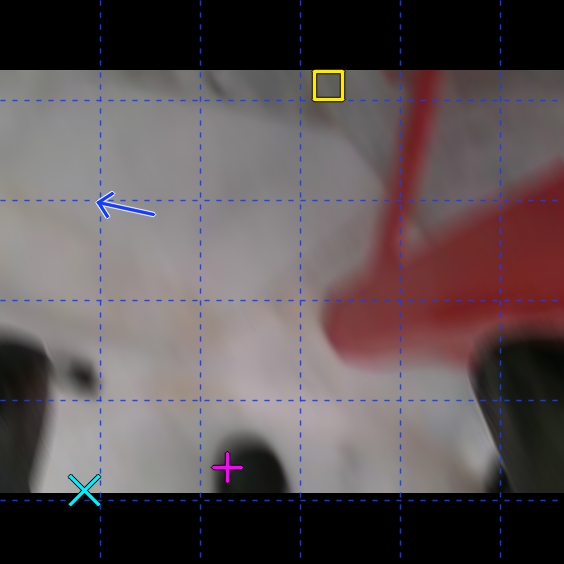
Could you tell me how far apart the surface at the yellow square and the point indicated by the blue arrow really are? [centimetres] 25.3 centimetres
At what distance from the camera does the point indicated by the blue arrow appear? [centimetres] 64.7 centimetres
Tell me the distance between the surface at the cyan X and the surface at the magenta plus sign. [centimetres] 13.7 centimetres
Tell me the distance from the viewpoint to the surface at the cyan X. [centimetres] 61.3 centimetres
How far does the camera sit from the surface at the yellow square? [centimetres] 68.5 centimetres
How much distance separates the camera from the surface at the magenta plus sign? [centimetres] 61.5 centimetres
